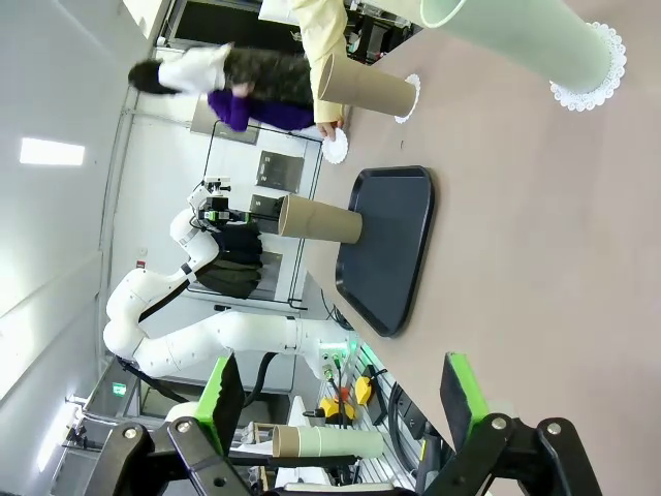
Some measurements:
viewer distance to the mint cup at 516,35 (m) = 0.21
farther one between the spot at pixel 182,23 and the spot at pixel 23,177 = spot at pixel 182,23
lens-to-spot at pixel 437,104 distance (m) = 0.53
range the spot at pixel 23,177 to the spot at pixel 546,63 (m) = 2.89
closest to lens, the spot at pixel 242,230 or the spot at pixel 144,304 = spot at pixel 144,304
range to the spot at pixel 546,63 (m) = 0.23
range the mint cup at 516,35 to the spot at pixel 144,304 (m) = 1.11
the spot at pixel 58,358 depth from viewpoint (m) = 2.89
